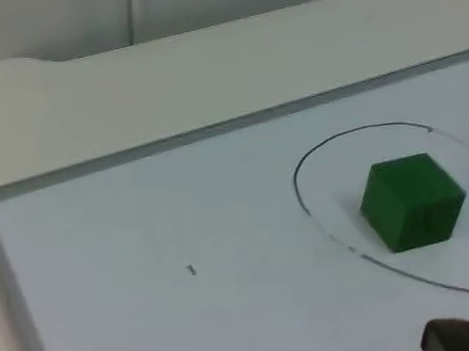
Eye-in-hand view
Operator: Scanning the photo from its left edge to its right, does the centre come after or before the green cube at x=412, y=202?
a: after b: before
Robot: b: before
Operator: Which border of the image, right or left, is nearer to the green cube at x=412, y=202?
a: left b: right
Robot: b: right
